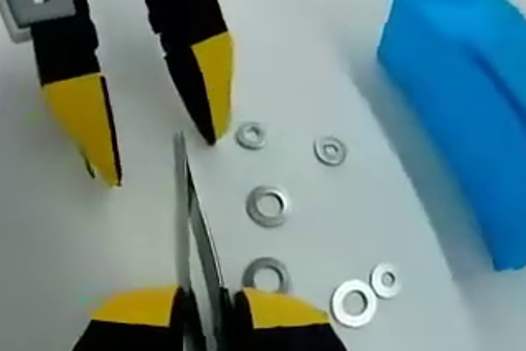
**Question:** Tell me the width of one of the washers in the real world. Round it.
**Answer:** 2 centimeters

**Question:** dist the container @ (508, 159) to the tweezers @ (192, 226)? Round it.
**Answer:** 14 centimeters

